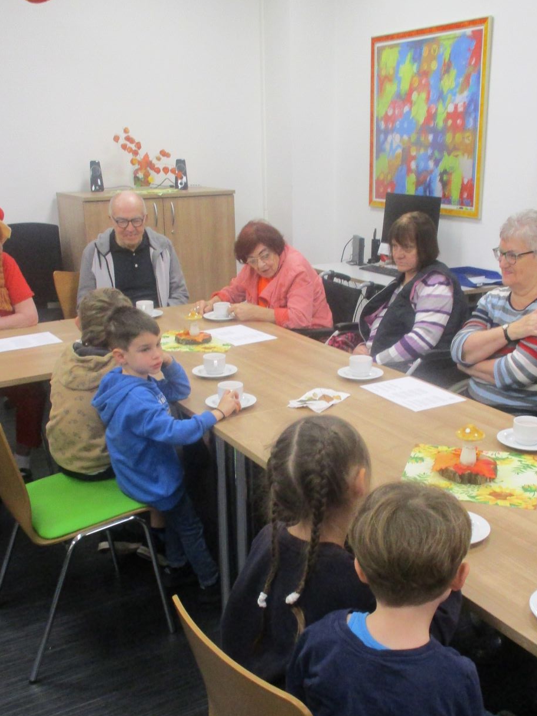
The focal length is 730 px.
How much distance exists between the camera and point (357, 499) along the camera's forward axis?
4.44 feet

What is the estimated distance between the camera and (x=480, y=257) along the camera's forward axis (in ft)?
15.5

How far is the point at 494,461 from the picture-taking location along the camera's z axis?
5.72ft

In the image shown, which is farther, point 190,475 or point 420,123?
point 420,123

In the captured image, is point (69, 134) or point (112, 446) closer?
point (112, 446)

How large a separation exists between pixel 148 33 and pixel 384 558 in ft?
17.2

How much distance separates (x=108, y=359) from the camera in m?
2.33

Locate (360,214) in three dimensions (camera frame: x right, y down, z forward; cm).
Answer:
(72, -113, 581)

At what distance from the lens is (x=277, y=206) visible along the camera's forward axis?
238 inches

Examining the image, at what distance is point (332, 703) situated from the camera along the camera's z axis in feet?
3.41

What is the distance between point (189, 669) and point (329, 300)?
2.22 metres

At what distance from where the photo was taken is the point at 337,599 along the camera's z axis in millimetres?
1286

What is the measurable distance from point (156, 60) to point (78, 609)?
4.32 metres

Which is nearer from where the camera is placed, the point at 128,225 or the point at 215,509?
the point at 215,509

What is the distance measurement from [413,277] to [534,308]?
0.64 metres

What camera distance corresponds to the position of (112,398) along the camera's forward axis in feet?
7.12

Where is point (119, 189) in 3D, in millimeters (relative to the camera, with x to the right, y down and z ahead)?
(-1068, -1214, 5381)

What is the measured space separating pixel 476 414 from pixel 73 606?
1.49 m

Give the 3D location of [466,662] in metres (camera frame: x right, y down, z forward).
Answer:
(0.29, 0.45, 1.06)

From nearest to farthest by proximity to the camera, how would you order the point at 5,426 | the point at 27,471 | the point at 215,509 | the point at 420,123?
the point at 215,509 → the point at 27,471 → the point at 5,426 → the point at 420,123

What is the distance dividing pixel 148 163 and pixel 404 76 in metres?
1.92

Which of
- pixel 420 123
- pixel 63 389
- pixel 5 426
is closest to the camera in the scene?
pixel 63 389

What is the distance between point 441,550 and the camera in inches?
40.9
